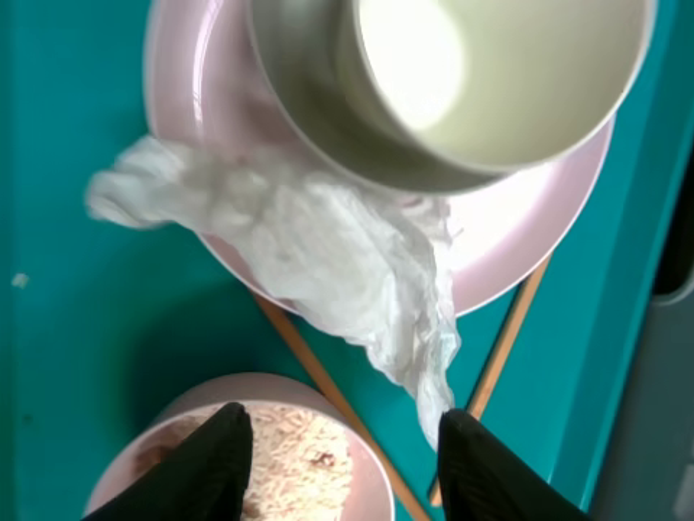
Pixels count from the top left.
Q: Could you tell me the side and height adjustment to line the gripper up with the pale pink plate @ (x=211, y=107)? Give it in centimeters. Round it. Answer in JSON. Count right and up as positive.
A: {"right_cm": -5, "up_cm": 5}
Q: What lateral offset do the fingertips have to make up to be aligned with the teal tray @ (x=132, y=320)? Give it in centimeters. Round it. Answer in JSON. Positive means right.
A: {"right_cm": -9}
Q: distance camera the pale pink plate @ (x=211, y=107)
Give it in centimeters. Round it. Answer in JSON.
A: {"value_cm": 18}
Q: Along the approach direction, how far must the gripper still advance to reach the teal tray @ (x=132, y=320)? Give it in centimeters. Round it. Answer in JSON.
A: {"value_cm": 10}
